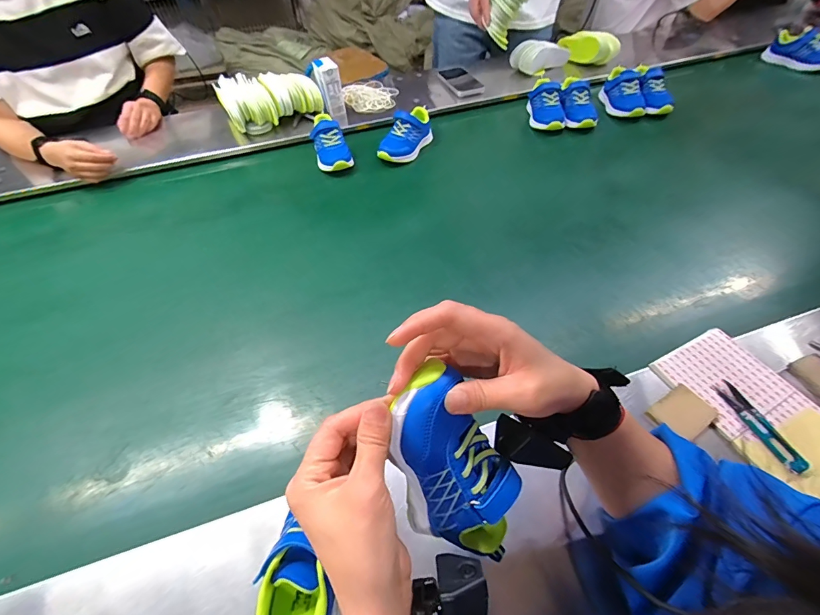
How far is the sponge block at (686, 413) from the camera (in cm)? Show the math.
Opposite edges: (661, 398), (704, 431)
Real span across the line of sight ≈ 6.4 cm
Apparent span = √((704 - 661)² + (431 - 398)²) = 54 px
Focal length ≈ 380 px
Distance = focal length · real span / apparent span = 380 · 6.4 / 54 = 45.0 cm
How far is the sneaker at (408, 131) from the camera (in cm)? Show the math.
Opposite edges: (403, 110), (403, 163)
Real span across the line of sight ≈ 11.9 cm
Apparent span = 163 - 110 = 53 px
Distance = focal length · real span / apparent span = 380 · 11.9 / 53 = 85.3 cm
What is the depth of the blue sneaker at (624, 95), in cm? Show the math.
Opposite edges: (621, 66), (621, 118)
Real span across the line of sight ≈ 13.2 cm
Apparent span = 118 - 66 = 52 px
Distance = focal length · real span / apparent span = 380 · 13.2 / 52 = 96.5 cm
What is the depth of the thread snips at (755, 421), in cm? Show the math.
Opposite edges: (720, 387), (802, 473)
Real span across the line of sight ≈ 13.3 cm
Apparent span = √((802 - 720)² + (473 - 387)²) = 119 px
Distance = focal length · real span / apparent span = 380 · 13.3 / 119 = 42.5 cm
